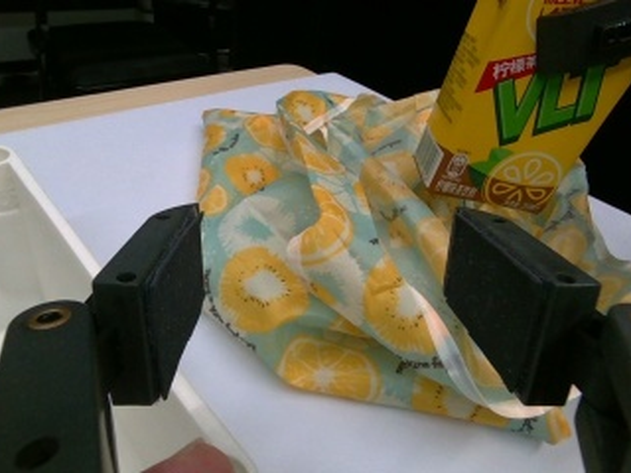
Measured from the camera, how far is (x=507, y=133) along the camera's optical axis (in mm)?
200

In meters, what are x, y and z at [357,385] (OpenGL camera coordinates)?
(0.020, -0.071, -0.206)

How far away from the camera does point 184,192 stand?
1.056 ft

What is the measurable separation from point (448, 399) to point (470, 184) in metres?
0.104

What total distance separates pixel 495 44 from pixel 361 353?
15.0 centimetres

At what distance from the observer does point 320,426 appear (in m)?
0.199

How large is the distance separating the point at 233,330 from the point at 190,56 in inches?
45.28

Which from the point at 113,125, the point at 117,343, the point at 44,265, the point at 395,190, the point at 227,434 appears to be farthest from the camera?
the point at 113,125

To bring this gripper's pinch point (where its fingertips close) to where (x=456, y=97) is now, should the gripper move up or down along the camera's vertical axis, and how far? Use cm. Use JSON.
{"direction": "up", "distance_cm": 6.7}

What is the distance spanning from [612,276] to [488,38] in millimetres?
137

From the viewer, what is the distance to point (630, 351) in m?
0.062

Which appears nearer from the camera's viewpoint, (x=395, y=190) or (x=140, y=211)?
(x=395, y=190)

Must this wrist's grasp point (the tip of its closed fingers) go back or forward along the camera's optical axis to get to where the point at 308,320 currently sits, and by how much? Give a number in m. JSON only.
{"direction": "forward", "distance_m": 0.094}

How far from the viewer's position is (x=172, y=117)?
0.410m

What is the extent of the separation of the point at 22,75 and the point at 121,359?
212.6 centimetres

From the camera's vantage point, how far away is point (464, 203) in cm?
23.3

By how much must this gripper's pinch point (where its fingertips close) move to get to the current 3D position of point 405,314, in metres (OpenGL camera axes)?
(0.034, -0.032, -0.076)

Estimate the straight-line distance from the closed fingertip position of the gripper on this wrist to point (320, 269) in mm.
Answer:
80

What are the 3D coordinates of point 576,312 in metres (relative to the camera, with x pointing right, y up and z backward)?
(0.044, -0.013, -0.073)

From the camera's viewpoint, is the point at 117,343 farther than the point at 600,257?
No

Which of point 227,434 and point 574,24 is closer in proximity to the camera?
point 227,434

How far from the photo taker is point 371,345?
0.214 meters

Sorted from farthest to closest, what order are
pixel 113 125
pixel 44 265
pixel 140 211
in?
1. pixel 113 125
2. pixel 140 211
3. pixel 44 265

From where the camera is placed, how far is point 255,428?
0.635 feet

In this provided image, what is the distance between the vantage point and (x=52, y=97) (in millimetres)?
1069

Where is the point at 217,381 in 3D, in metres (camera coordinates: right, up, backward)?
(-0.048, -0.071, -0.208)

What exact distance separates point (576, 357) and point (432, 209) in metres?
0.165
